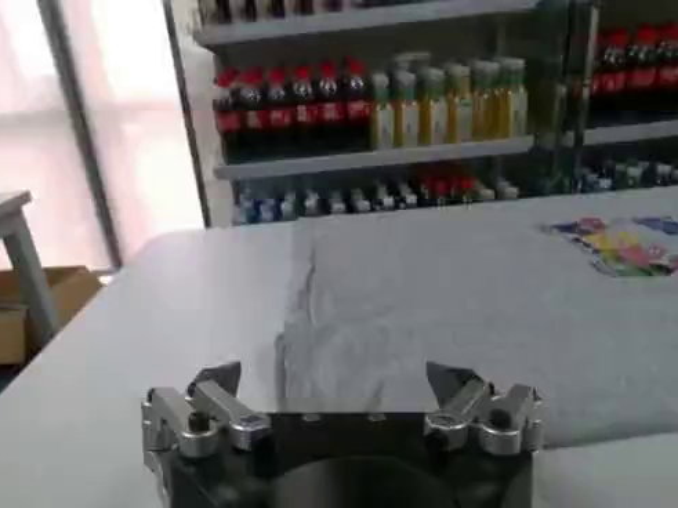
Q: How much is the distance from the spot at pixel (547, 163) to the spot at pixel (65, 221), in feet? Tell me briefly.
A: Roughly 6.3 feet in a straight line.
Q: Which one is more in the foreground, the spot at pixel (385, 336) or the spot at pixel (525, 64)? Tell me briefly.
A: Looks like the spot at pixel (385, 336).
Q: Range to the spot at pixel (160, 106), in feet? Answer in a sentence.
A: I'd say 5.9 feet.
Q: Report the point-to-point distance between the spot at pixel (316, 384) and the spot at pixel (446, 32). (in feet) Tell me briefly.
A: Around 5.0 feet, point to point.
Q: distance camera the spot at pixel (446, 32)
(in feet) Answer in a sentence.
A: The depth is 5.0 feet.
